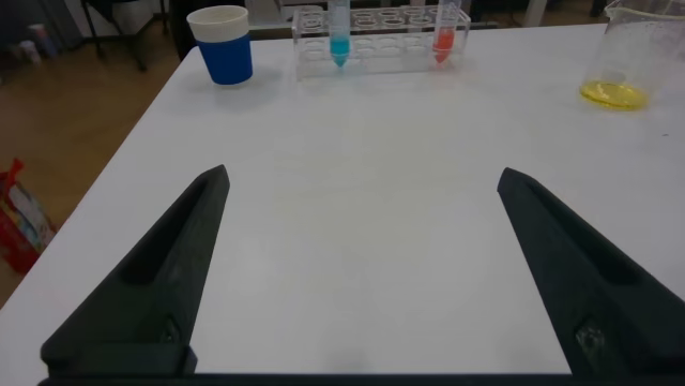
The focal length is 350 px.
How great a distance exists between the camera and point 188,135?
0.405 metres

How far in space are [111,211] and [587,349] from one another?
35.9cm

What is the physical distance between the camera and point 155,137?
406 mm

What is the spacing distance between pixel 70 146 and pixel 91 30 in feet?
4.319

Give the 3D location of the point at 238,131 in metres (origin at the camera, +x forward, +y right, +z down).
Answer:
(0.410, -0.117, -0.072)

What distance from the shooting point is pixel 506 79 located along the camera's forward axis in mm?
481

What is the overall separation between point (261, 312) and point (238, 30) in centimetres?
35.5

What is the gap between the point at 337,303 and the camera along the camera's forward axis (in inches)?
9.69

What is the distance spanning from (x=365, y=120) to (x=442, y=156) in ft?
0.344

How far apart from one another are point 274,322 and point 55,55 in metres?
3.305

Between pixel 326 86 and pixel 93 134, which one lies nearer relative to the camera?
pixel 326 86

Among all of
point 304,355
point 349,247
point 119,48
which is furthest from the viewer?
point 119,48

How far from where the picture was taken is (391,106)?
1.436 feet

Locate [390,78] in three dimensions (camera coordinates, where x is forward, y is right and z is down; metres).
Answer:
(0.492, 0.076, -0.161)

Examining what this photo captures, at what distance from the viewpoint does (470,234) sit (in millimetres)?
287

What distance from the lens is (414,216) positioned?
0.303m

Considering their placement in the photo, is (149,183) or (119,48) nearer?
(149,183)

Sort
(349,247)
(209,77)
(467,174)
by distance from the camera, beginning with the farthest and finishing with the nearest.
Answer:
(209,77) → (467,174) → (349,247)

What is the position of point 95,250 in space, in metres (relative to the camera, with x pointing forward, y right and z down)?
(0.287, -0.202, 0.049)

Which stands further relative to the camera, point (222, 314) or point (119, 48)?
point (119, 48)

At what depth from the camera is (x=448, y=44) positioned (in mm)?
483

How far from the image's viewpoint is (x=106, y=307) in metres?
0.076

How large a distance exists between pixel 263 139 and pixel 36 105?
2.378 meters
